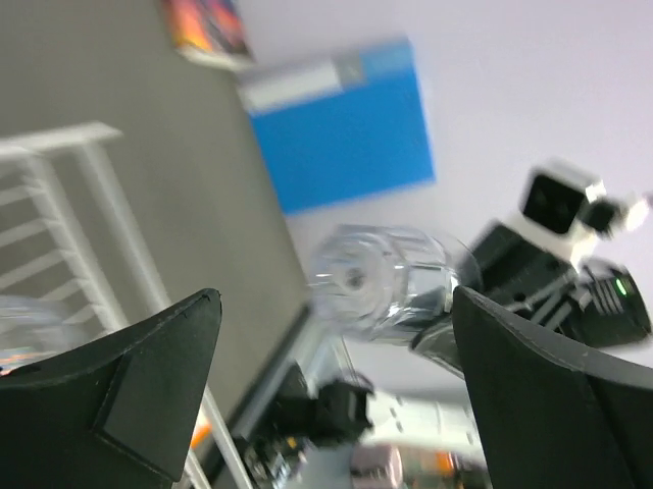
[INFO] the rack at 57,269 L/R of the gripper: Left.
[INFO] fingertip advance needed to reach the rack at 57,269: 5 inches.
